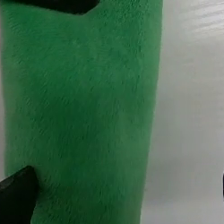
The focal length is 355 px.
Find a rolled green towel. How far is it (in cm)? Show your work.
Pixel: (81, 93)
Edge pixels: (4, 116), (153, 116)
Span in the image = 153 − 4 = 149 px
True span ≈ 6.8 cm
Distance from the camera = focal length × true span ÷ span in the image = 355 × 6.8 ÷ 149 = 16.2 cm
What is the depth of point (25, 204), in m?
0.135
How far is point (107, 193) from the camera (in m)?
0.158
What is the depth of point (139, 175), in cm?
16.9
